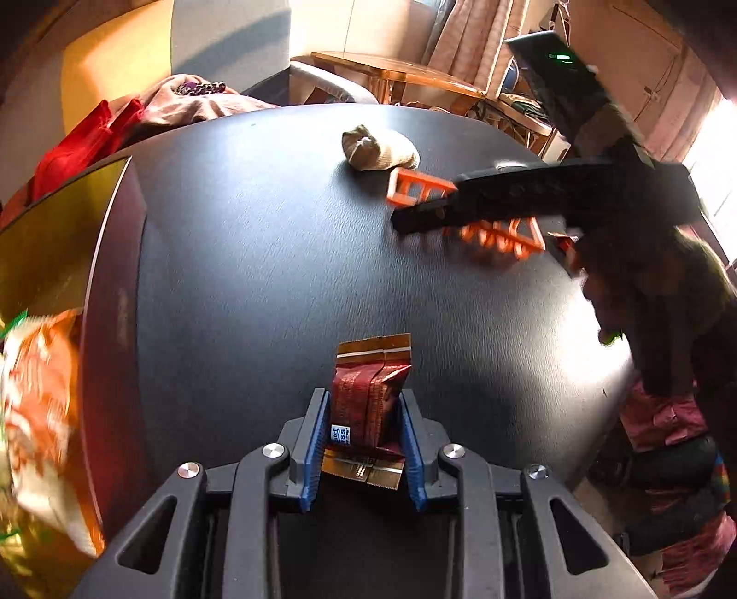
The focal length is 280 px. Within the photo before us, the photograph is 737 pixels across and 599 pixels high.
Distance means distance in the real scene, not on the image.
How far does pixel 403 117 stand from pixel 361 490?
0.484 metres

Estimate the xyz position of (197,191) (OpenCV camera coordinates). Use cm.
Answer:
(-14.3, -11.3, 19.6)

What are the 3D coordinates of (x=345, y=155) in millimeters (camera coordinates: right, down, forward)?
(-17, -161, 240)

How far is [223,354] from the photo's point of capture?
0.435 ft

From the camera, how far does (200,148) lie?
0.778 feet

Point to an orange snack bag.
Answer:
(42, 392)

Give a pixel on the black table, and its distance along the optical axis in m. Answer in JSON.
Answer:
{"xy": [258, 258], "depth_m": 0.168}

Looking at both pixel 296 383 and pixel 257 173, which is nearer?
pixel 296 383

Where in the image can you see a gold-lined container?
(51,258)

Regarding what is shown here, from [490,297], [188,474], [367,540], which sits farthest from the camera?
[490,297]

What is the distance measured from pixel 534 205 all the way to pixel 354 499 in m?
0.145

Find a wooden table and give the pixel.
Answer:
(396, 74)

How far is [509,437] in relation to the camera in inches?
5.28

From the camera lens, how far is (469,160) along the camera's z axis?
0.321 m

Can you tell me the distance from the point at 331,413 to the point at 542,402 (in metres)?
0.133

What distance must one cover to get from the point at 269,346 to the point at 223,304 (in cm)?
3.9

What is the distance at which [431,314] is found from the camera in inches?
6.63

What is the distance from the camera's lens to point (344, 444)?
10.5 cm

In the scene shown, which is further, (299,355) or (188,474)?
(299,355)

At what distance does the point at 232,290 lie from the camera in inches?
6.02

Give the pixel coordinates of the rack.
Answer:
(504, 236)

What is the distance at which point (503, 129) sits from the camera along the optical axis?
1.404 metres
